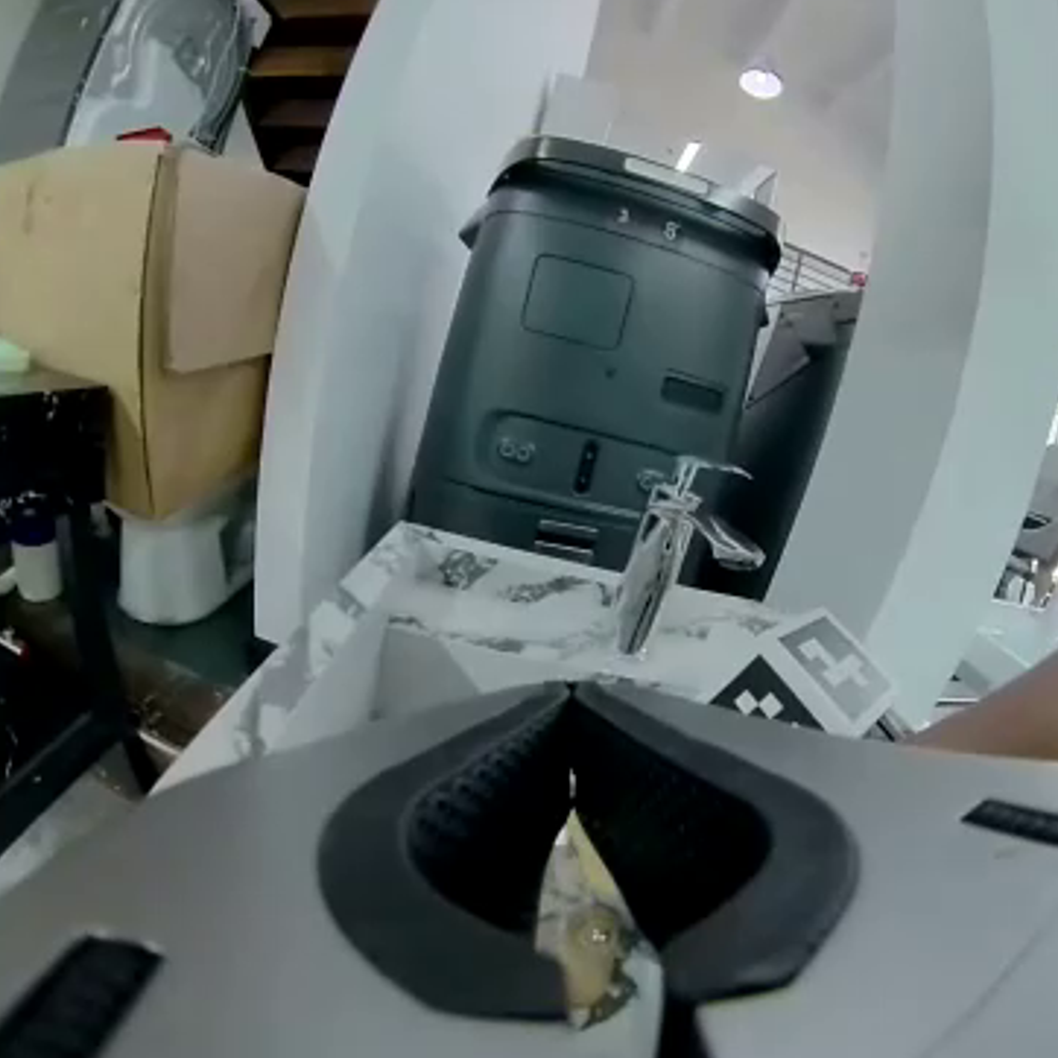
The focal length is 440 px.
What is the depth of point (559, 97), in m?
1.484
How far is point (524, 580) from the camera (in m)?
0.393
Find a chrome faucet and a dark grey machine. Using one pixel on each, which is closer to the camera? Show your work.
Chrome faucet: pixel (673, 515), depth ≈ 33.2 cm
Dark grey machine: pixel (609, 320), depth ≈ 66.6 cm
Comparison: 33.2 < 66.6
Closer: chrome faucet
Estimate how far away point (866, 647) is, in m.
0.448
